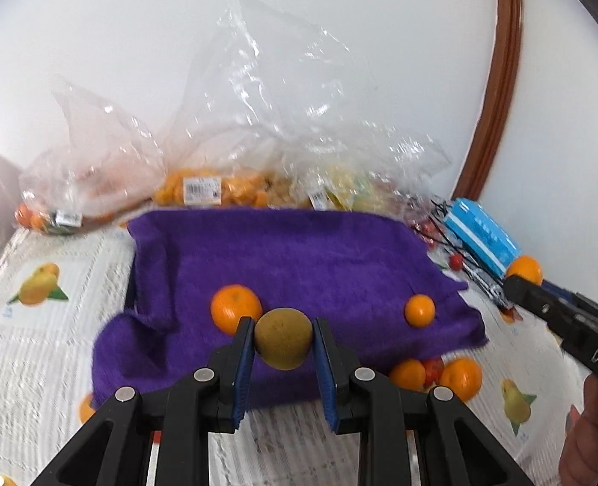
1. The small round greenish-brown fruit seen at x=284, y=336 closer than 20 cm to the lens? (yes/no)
yes
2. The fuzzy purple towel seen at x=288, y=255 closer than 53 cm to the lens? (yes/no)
yes
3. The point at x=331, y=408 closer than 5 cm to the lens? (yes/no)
no
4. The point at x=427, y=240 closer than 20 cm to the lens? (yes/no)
no
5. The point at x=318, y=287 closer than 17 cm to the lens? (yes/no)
no
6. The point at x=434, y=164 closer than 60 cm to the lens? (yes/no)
yes
